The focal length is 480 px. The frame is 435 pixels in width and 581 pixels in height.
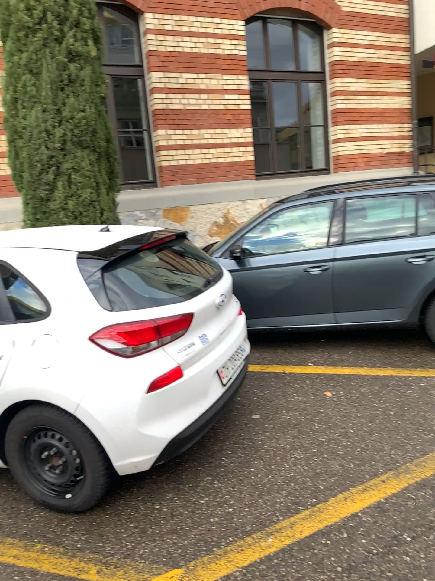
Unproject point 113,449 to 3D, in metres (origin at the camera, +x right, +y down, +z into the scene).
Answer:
(-0.51, 0.82, 2.38)

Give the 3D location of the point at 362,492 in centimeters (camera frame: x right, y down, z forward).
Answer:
(75, 106, 246)

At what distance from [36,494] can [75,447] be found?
444 mm

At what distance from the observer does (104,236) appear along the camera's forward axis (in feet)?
9.50

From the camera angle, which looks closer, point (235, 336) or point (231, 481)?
point (231, 481)

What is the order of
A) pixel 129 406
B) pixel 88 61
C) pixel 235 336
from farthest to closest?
pixel 88 61
pixel 235 336
pixel 129 406

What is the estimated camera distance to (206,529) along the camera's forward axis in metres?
2.32

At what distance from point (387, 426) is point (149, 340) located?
170 cm

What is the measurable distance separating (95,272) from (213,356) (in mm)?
803

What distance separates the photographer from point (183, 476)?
2758mm

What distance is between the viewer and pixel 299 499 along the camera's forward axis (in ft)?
8.09

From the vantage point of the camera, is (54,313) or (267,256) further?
(267,256)

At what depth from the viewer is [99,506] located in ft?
8.43

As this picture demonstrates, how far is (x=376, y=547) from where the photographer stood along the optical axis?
6.93 ft

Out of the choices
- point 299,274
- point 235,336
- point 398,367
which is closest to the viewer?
point 235,336

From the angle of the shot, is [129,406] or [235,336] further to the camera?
[235,336]

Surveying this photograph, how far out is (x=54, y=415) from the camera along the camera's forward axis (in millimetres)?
2475

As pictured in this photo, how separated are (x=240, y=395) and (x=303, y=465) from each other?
1066mm

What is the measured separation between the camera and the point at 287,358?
443 cm

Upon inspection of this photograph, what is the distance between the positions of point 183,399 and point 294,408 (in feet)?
4.06

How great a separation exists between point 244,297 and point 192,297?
1.84m

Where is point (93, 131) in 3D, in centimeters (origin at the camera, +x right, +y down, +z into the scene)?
(-122, -150, 474)

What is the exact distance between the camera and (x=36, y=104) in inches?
179
